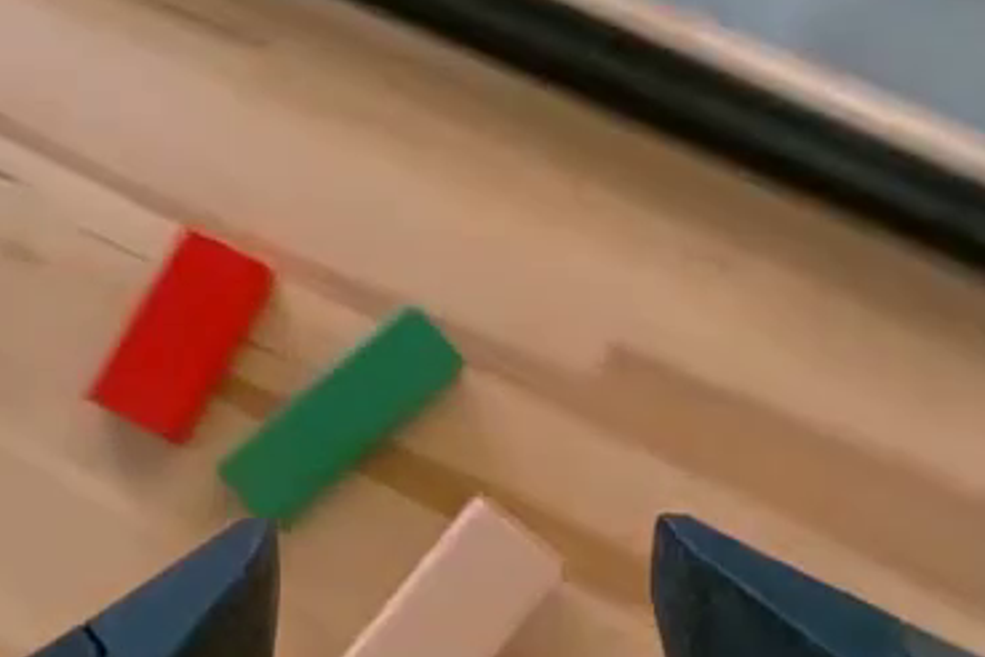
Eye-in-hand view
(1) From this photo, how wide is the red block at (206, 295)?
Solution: Approx. 3.2 cm.
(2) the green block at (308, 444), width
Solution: Approx. 2.5 cm.
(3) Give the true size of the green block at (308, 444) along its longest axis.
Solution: Approx. 7.4 cm.
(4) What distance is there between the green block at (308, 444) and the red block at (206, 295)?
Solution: Approx. 5.5 cm.
